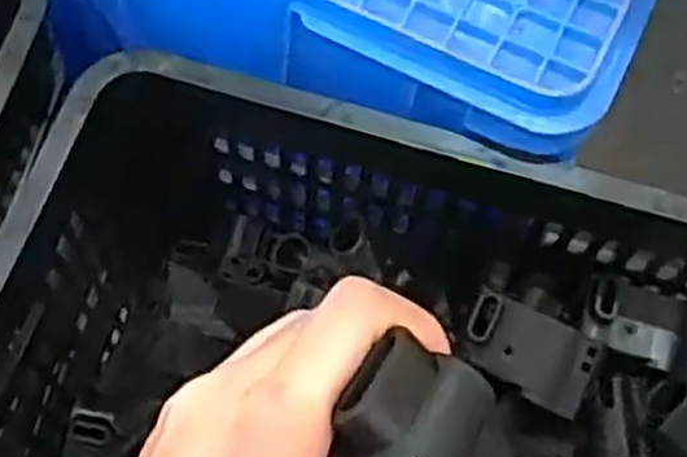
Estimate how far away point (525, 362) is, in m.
0.489
